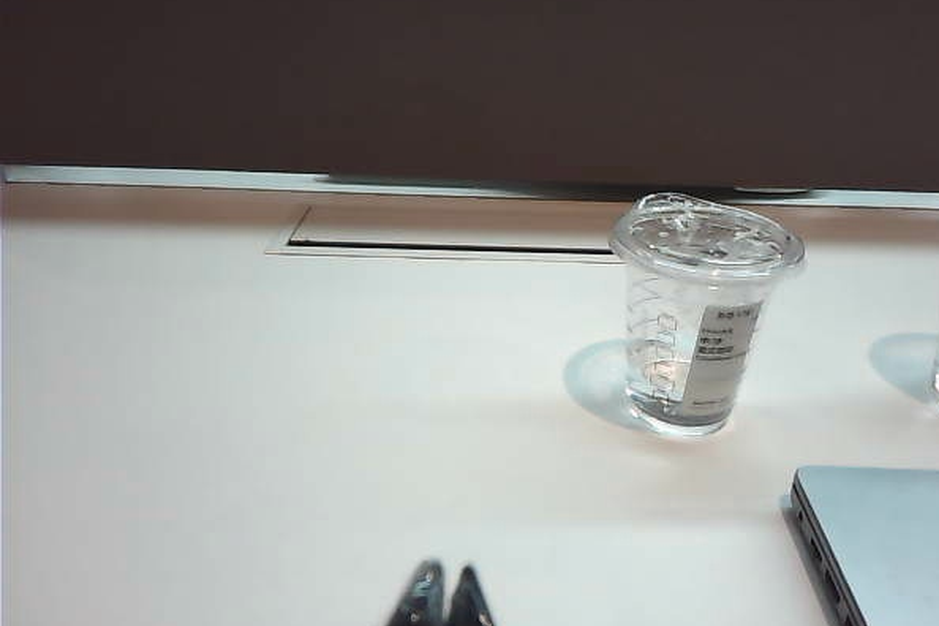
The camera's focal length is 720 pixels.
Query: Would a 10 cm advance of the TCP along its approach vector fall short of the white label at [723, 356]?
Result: yes
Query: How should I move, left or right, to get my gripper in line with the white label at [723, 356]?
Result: right
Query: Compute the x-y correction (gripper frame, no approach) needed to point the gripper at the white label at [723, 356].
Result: right: 11.4 cm; down: 12.6 cm
